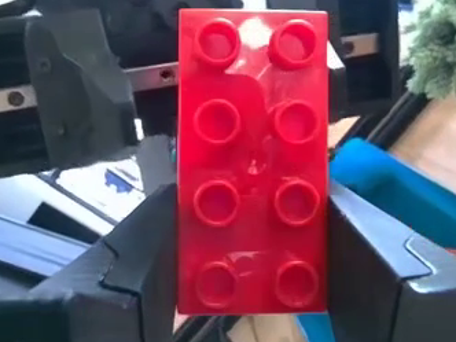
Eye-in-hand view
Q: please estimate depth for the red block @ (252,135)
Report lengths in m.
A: 0.094 m
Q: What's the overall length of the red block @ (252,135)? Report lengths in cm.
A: 6.3 cm
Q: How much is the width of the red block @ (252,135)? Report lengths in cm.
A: 3.1 cm
